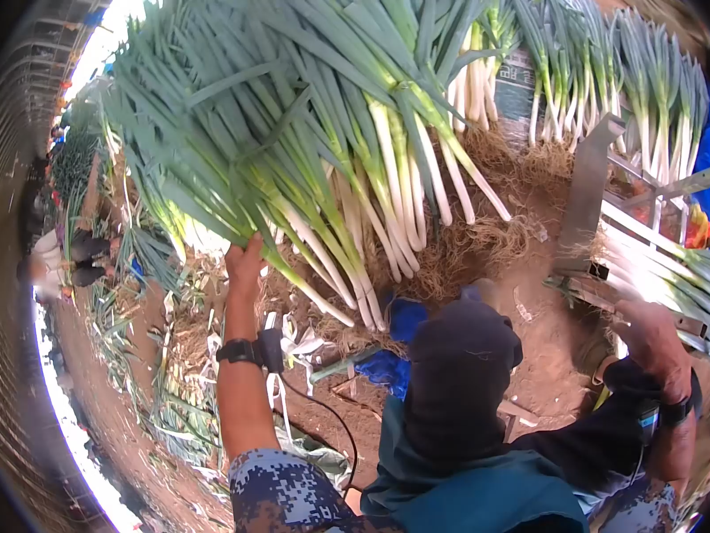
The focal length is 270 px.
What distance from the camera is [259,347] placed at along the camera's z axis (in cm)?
39.5

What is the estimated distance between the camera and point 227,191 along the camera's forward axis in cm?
43.6

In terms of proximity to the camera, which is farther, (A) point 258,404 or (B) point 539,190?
(B) point 539,190

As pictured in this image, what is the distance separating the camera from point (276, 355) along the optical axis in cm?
38.4

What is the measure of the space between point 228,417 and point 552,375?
2.573 feet

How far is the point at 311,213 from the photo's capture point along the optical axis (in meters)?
0.61

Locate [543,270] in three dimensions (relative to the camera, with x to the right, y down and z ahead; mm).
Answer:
(497, 8, 597)

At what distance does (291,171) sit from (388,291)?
15.33 inches

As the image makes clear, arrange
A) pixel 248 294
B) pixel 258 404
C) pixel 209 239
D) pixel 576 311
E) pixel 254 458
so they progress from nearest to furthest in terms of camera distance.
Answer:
1. pixel 254 458
2. pixel 258 404
3. pixel 248 294
4. pixel 576 311
5. pixel 209 239

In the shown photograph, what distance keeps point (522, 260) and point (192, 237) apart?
1182 millimetres

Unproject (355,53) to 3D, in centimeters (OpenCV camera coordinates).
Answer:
(-0.4, -40.1, 39.9)

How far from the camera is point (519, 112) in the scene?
60.1 centimetres

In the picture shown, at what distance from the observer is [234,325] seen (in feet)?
1.28

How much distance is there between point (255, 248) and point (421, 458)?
0.44m

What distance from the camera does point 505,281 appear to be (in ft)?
2.07

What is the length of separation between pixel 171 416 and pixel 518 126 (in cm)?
182.4

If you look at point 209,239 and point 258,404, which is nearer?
point 258,404

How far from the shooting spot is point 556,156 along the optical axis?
536 millimetres

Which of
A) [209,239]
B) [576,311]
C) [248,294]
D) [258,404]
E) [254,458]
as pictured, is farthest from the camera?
[209,239]

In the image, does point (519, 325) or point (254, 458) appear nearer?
point (254, 458)

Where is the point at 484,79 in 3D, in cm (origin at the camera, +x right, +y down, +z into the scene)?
(34.8, -51.7, 55.6)

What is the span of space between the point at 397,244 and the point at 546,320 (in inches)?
18.22

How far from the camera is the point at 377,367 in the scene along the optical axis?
73.7cm
